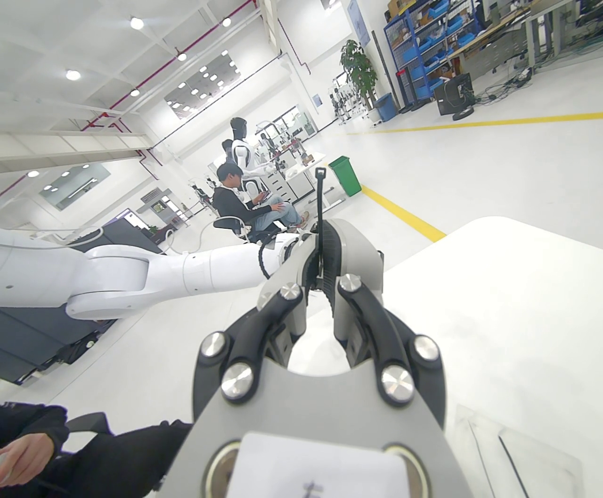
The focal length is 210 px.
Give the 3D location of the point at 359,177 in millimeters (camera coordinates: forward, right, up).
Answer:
(3083, 580, 819)

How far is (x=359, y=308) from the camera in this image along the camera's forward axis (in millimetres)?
78

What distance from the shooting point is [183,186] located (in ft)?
20.11

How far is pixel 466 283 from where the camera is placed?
0.39 meters

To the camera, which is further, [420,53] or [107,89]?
[107,89]

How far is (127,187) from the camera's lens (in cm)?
551.5

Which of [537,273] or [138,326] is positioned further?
[138,326]

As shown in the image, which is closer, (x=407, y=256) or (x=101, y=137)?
(x=407, y=256)

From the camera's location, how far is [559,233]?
3.438 feet

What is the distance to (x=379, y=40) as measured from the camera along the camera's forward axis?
3870 millimetres

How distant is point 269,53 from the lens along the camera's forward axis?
17.767ft

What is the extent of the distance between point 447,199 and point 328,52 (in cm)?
546.8

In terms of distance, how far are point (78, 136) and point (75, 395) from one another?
5.13 metres

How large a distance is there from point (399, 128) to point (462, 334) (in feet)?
14.08

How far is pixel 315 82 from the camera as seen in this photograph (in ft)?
18.02

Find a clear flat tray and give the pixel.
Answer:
[526,452]

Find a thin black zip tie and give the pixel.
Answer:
(320, 207)

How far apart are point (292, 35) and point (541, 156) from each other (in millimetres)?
5879

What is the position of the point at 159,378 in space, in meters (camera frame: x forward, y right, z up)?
(1.864, -1.421, -1.289)
